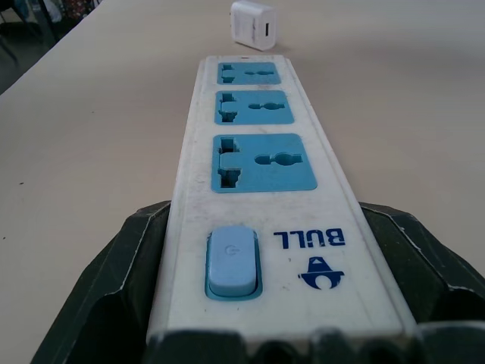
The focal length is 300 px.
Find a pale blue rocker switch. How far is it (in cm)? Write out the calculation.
Location: (231, 261)
Edge pixels: (233, 225), (233, 299)
Size in pixels = 299 − 225 = 74 px
Physical size ≈ 1.7 cm
Distance from the camera = focal length × physical size ÷ size in pixels = 300 × 1.7 ÷ 74 = 6.9 cm
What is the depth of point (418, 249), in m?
0.066
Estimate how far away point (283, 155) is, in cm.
10.4
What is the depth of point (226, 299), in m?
0.065
